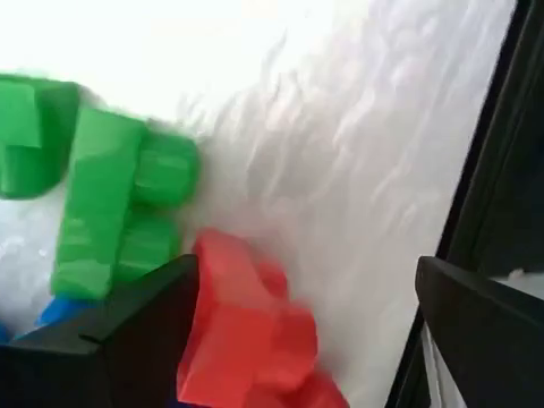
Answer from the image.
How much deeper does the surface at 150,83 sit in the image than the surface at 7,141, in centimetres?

around 3.2 cm

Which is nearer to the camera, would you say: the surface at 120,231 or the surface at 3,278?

the surface at 120,231

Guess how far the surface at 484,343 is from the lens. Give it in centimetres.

around 7.4 cm

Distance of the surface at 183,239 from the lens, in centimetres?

around 15.6 cm

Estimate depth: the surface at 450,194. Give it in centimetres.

around 16.9 cm

